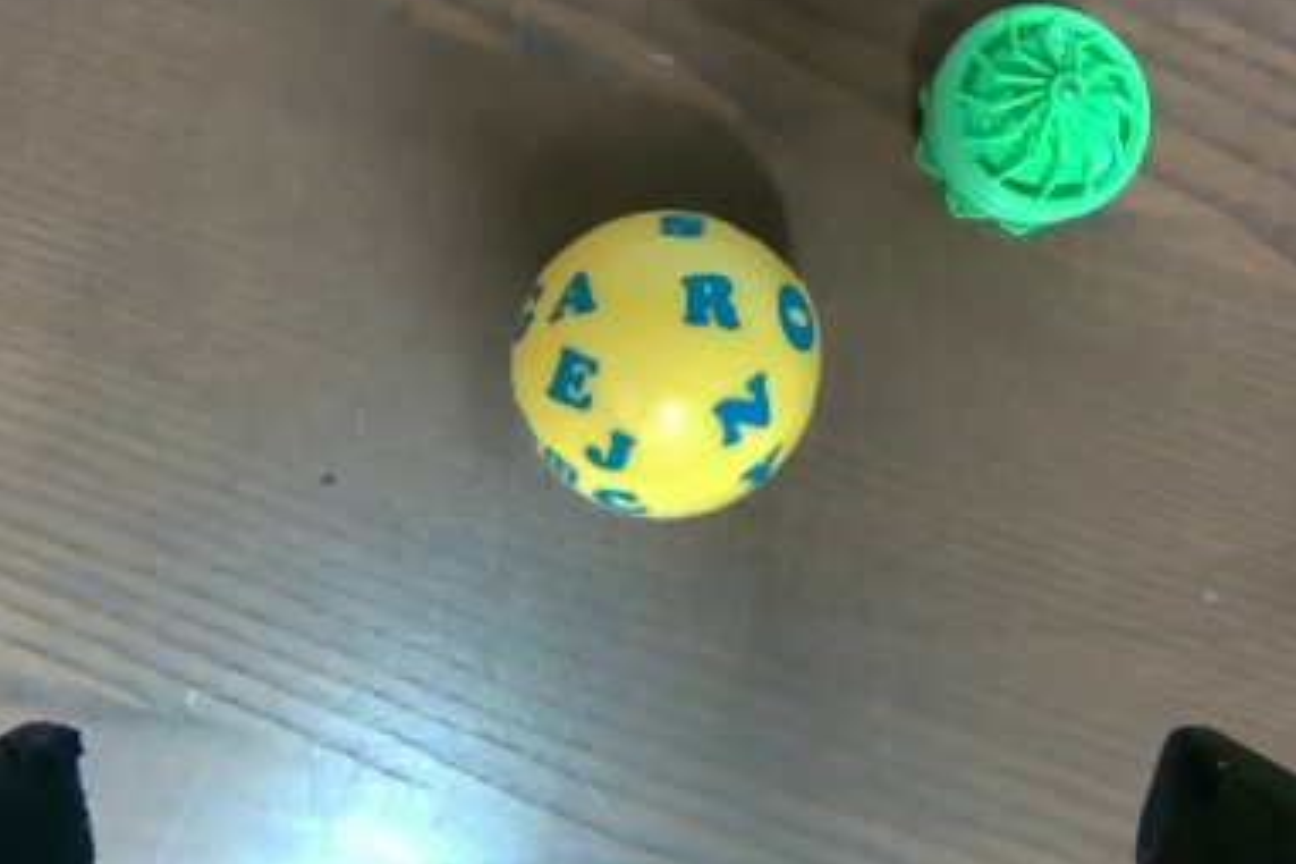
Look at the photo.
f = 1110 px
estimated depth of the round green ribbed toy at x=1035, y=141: 0.255 metres.
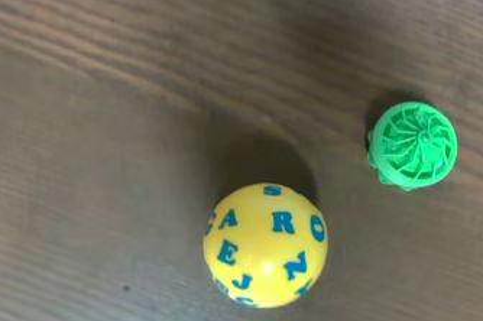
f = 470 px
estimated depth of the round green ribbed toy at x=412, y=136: 0.277 metres.
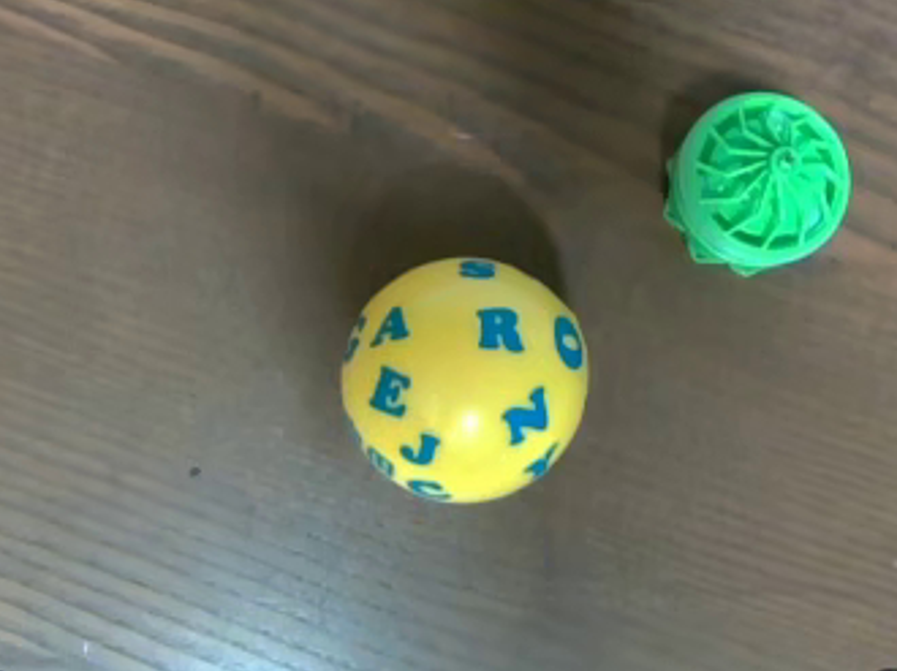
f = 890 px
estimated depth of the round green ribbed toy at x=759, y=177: 0.257 metres.
